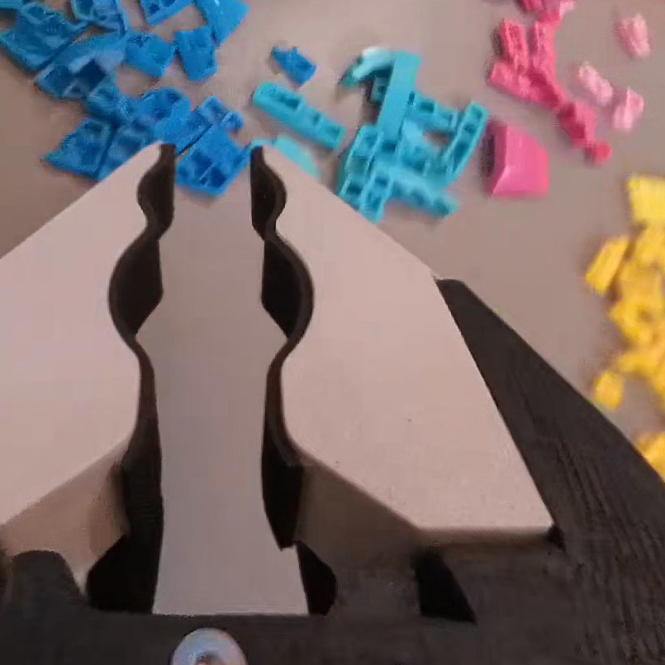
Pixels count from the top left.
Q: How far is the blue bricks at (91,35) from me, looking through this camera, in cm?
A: About 18.7cm.
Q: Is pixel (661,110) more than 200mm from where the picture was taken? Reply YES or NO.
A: YES.
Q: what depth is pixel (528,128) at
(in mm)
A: About 259mm.
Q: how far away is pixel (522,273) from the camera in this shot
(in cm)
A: About 24.6cm.
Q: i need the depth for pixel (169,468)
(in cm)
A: About 18.5cm.
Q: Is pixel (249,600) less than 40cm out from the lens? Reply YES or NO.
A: YES.
